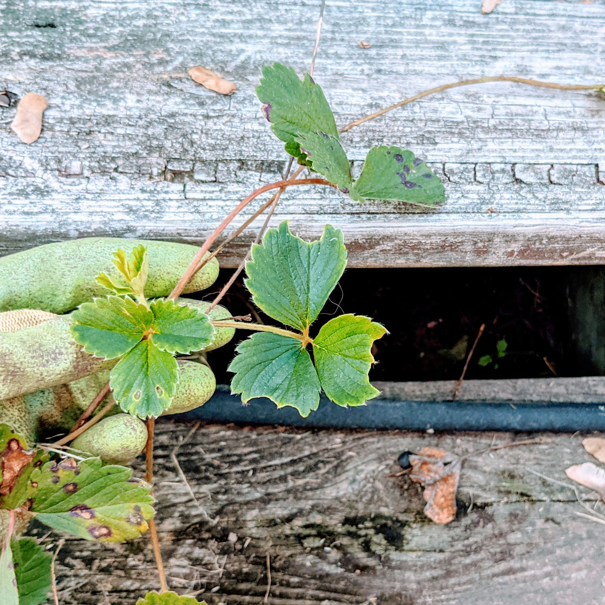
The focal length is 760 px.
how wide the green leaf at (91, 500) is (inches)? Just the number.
1.1
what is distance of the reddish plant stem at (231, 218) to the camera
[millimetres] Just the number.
282
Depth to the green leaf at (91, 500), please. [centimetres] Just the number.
26.5
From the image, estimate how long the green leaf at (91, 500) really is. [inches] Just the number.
1.8
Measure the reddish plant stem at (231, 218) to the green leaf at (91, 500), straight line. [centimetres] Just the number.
11.2
